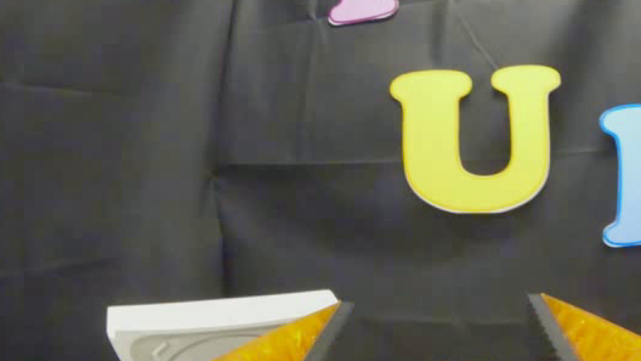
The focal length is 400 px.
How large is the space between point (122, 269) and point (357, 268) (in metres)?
0.557

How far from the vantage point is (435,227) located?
0.774 meters

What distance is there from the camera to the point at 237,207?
100.5 centimetres

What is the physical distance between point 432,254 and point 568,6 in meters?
0.678

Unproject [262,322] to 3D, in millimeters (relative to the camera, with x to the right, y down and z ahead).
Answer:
(-65, 157, 359)

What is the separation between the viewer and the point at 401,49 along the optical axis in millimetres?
817

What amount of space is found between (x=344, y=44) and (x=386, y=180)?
0.391 metres

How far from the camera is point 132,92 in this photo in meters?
0.840

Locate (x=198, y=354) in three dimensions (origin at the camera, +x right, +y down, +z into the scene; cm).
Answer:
(-13.5, 19.6, 34.3)

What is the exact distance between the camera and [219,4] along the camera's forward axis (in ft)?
3.325

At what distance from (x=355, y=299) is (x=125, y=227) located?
0.562m

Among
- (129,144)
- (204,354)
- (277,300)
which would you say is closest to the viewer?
(204,354)

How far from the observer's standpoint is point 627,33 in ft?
1.773

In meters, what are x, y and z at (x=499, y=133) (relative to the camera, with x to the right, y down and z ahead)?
(0.358, -0.106, 0.711)

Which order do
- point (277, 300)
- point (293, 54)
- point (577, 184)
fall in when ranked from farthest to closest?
point (293, 54) → point (577, 184) → point (277, 300)

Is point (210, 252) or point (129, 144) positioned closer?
point (129, 144)

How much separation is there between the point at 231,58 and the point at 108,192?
0.537 meters

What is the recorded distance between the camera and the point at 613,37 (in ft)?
1.834

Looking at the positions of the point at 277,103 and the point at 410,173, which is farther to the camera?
the point at 277,103

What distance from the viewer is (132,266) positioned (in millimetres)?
830

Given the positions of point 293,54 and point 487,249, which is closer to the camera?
point 487,249

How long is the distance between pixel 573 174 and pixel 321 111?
0.587 m

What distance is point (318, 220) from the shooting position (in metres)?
0.900
